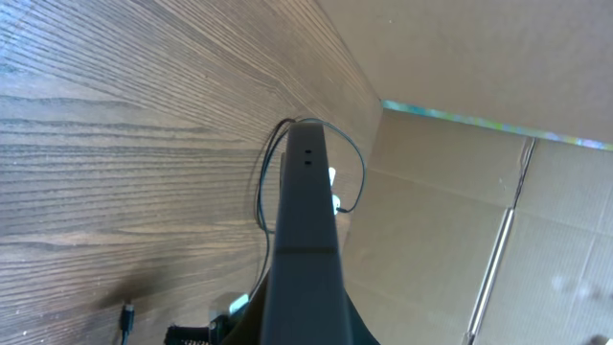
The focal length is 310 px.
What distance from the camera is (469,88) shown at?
0.69m

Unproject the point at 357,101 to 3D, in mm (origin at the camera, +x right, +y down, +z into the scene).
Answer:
(131, -187, 809)

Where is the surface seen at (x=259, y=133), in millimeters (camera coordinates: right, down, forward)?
(-72, -59, 465)

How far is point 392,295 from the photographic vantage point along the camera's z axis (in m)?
0.98

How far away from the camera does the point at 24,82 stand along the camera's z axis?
21.0 centimetres

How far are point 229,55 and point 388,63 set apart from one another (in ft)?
1.41

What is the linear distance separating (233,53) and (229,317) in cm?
29.3

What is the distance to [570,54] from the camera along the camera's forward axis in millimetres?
457

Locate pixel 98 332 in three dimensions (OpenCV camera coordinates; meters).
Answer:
(-0.211, 0.160, 0.310)

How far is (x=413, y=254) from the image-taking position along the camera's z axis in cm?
97.1

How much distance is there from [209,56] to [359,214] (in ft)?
2.65

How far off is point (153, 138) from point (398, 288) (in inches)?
35.30

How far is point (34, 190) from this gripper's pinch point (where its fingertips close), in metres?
0.25

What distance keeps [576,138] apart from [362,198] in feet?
1.99

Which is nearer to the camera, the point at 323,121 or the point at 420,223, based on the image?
the point at 323,121

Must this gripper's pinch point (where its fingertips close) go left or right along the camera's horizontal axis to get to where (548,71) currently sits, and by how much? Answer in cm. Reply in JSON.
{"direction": "right", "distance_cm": 40.9}

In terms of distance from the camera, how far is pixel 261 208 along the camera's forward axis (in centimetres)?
51.9

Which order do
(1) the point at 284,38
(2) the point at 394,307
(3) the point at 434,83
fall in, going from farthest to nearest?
1. (2) the point at 394,307
2. (3) the point at 434,83
3. (1) the point at 284,38

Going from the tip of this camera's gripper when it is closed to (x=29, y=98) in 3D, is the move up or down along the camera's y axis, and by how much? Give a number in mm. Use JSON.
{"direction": "up", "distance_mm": 86}

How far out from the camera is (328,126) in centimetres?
68.4

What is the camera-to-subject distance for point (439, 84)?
0.72 meters

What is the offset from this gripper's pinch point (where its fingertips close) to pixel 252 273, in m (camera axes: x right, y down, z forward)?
(-0.098, 0.147, 0.464)

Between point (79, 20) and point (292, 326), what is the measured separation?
0.28 meters

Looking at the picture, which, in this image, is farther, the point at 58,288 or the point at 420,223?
the point at 420,223

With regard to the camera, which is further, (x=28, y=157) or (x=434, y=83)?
(x=434, y=83)

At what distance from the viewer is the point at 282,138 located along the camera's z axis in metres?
0.53

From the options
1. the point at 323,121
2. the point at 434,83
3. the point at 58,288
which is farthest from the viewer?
the point at 434,83
